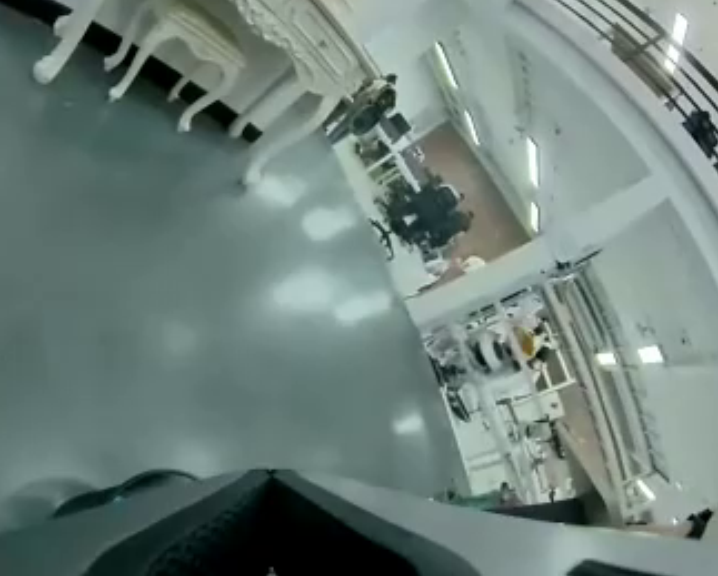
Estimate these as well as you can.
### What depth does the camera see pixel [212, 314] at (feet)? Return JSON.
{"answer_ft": 3.1}

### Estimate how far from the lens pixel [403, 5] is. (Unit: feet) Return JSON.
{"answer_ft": 4.6}

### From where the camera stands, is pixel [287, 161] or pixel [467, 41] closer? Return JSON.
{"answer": "pixel [287, 161]"}

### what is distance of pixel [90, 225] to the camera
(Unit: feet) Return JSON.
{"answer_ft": 2.2}

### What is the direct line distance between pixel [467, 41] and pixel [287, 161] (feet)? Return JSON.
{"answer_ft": 14.2}

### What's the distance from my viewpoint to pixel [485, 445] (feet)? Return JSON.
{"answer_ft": 13.2}

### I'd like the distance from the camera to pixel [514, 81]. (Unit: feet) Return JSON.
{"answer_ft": 13.5}

